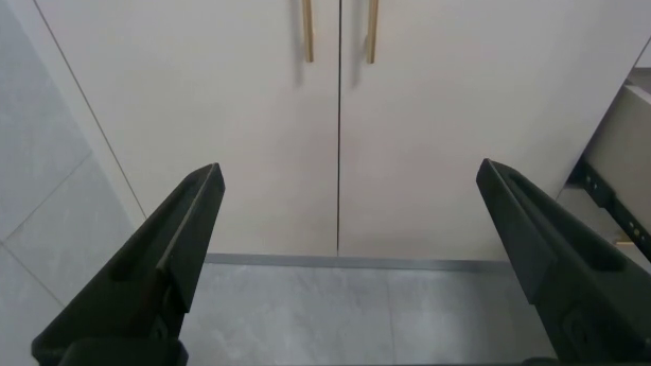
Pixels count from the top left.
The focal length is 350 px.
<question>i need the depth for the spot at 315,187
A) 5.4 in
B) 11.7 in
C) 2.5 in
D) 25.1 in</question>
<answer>D)</answer>
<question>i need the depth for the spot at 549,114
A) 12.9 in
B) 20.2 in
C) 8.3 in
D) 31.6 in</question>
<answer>B)</answer>
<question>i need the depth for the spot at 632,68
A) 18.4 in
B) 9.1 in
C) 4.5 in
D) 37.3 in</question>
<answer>A)</answer>
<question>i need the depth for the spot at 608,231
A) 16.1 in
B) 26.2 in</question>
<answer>B)</answer>
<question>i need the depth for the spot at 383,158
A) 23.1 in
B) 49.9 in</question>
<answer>A)</answer>
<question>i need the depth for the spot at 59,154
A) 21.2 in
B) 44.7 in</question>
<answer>A)</answer>
